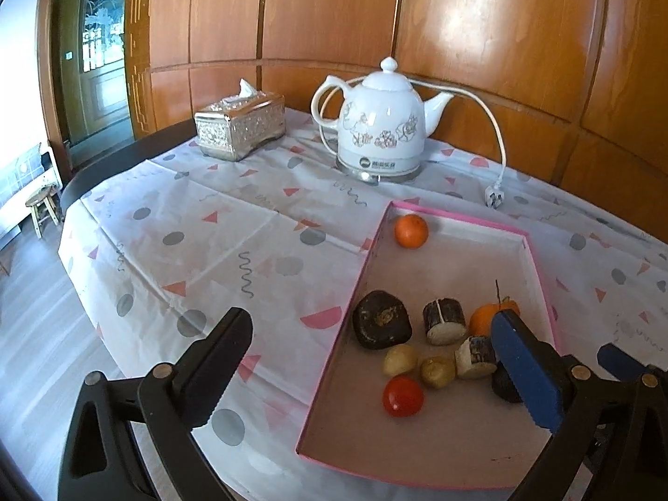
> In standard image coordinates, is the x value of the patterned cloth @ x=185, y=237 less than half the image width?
Yes
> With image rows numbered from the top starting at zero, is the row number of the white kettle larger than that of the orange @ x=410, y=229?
No
